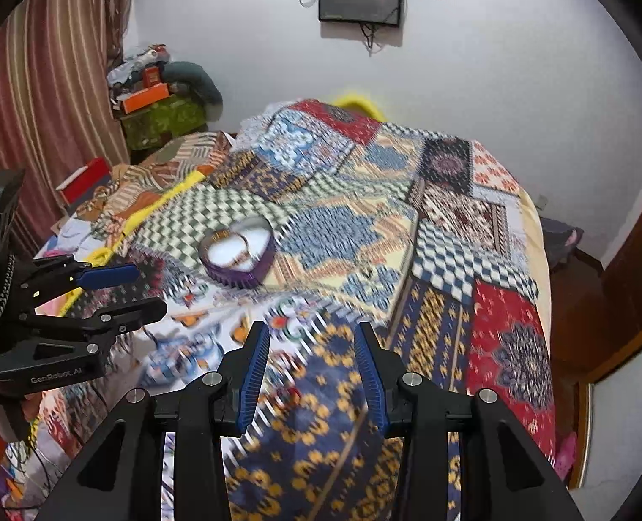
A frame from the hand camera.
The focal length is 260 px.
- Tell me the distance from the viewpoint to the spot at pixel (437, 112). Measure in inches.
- Roughly 43.5 in from the viewpoint.
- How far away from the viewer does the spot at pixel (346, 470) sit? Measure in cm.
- Roughly 12.9 cm from the viewpoint.
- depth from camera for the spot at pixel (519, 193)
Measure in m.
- It's about 0.491 m away.
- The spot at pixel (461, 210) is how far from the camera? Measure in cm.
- The depth is 46.3 cm.
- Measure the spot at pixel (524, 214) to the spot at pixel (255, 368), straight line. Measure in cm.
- Estimated: 64.6 cm.
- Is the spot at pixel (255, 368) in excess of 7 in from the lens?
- no
